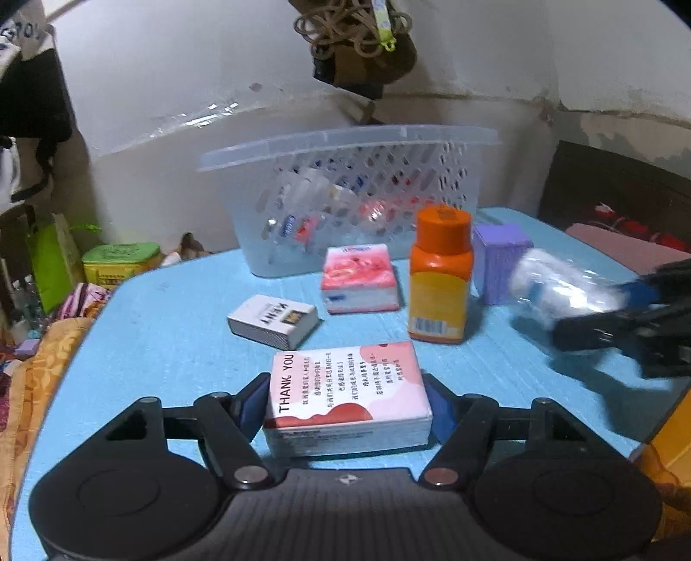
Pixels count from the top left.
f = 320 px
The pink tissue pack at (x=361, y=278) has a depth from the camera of 0.224 metres.
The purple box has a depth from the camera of 0.203 metres.
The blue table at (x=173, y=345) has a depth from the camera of 0.222 metres.
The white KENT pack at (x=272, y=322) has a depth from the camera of 0.211 metres.
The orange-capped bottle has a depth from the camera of 0.171 metres.
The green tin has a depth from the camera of 0.807 metres.
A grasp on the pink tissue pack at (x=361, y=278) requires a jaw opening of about 0.053 metres.
